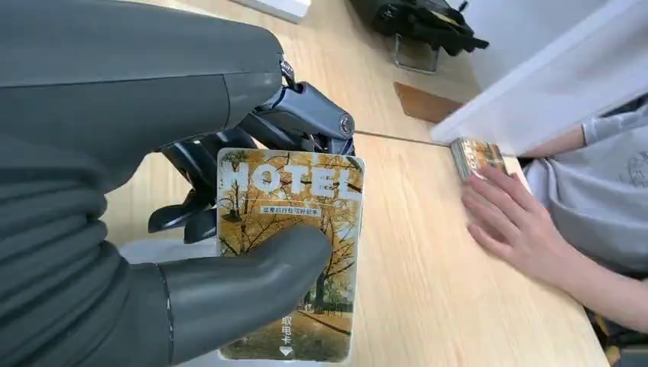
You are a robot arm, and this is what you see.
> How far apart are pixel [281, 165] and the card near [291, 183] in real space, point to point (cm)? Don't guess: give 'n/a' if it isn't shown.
0.8 centimeters.
